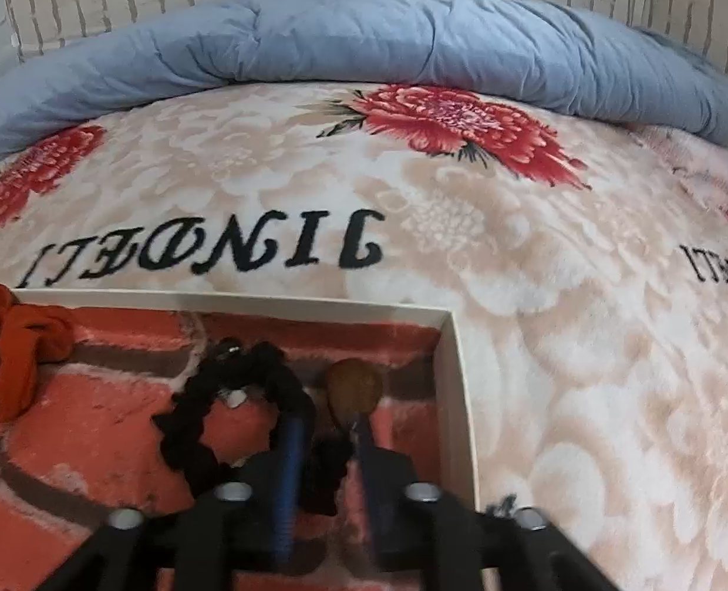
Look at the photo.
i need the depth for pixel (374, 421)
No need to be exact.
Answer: About 149 mm.
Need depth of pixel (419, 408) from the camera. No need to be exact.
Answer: About 154 mm.
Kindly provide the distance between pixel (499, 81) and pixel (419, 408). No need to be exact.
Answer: About 498 mm.
